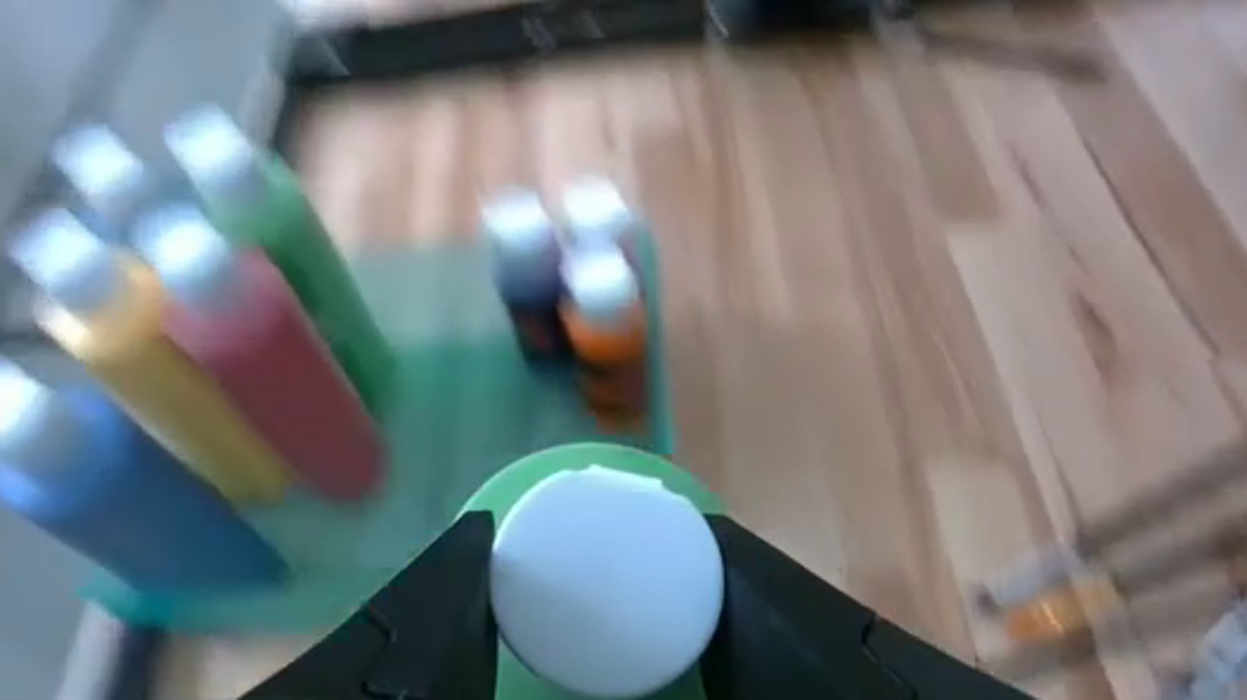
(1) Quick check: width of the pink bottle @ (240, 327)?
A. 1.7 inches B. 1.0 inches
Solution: A. 1.7 inches
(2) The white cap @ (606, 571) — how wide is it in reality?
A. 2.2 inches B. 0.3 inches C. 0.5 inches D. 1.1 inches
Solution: D. 1.1 inches
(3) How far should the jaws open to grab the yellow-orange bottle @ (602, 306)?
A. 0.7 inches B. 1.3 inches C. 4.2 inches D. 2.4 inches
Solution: B. 1.3 inches
